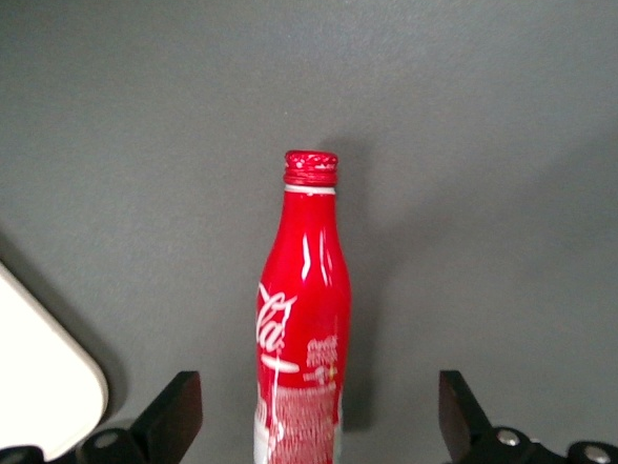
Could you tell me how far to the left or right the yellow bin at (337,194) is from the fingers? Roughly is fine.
There isn't a yellow bin in this view.
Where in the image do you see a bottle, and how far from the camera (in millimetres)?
(303,339), 181mm
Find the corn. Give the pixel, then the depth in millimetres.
I don't see the corn anywhere in the frame.
